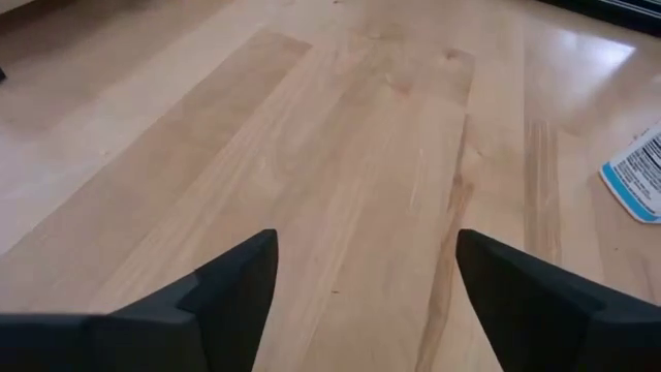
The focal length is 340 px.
How far must the arm move sideways so the gripper is aligned with the blue-and-white bottle label at column 635, row 177?
=> Right: 0.185 m
How far back from the lens is the blue-and-white bottle label at column 635, row 177?
=> Roughly 0.215 m
